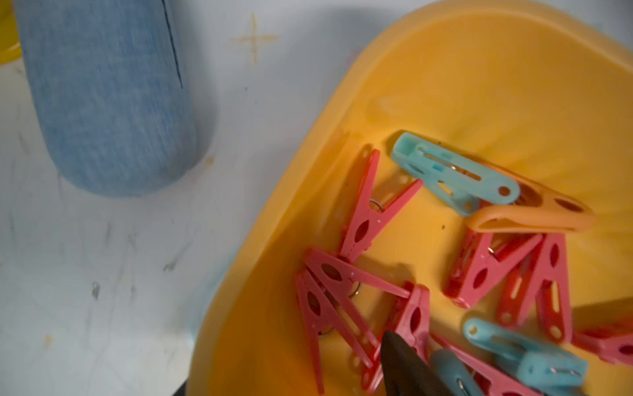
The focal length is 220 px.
Right now, the red clothespin seen at 482,266 is 3.8 in from the gripper tips.
The teal clothespin seen at 458,179 is at a depth of 4.5 in.
You point straight at the teal clothespin seen at 458,179 after moving 3.0 in to the right and 2.0 in up.
